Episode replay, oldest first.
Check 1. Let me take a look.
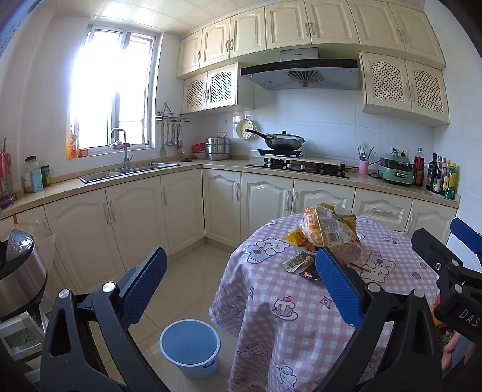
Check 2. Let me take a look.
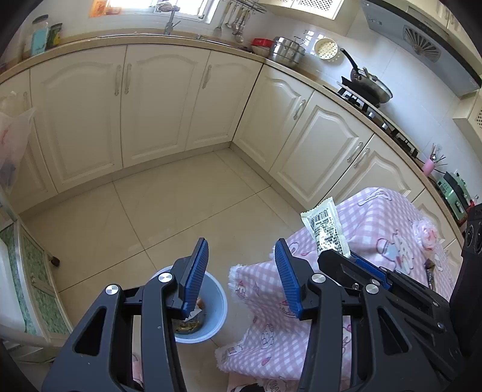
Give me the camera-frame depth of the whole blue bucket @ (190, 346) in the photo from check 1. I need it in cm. Around 64.5 centimeters.
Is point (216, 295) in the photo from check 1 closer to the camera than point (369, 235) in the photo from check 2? Nope.
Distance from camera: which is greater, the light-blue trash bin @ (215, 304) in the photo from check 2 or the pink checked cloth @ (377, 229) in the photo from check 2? The light-blue trash bin.
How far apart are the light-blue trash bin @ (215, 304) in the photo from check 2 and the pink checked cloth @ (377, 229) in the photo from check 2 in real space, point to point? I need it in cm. Around 51.7 centimeters.
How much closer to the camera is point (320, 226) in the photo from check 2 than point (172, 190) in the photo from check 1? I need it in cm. 119.2 centimeters.
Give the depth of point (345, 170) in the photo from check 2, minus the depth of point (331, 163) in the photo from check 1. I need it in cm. -25.4 centimeters.
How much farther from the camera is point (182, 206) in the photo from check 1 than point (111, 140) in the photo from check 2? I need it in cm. 73.1 centimeters.
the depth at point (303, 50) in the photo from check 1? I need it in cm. Around 103.6 centimeters.
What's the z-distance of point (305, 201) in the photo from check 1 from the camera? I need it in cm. Around 115.3 centimeters.
